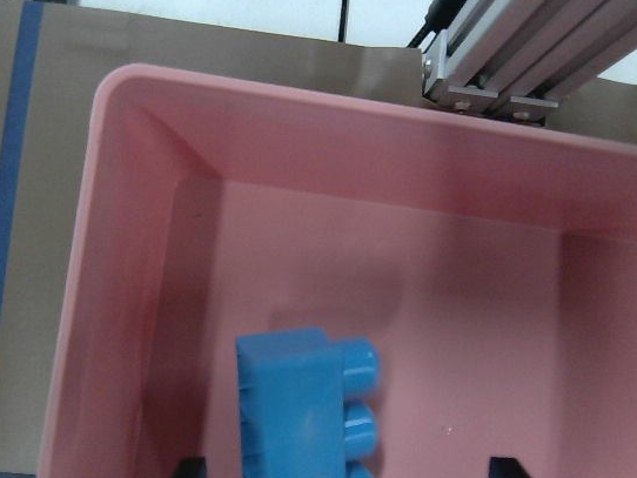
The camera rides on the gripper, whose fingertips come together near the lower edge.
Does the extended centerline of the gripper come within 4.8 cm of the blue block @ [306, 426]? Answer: Yes.
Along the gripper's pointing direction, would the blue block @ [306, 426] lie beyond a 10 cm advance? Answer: No.
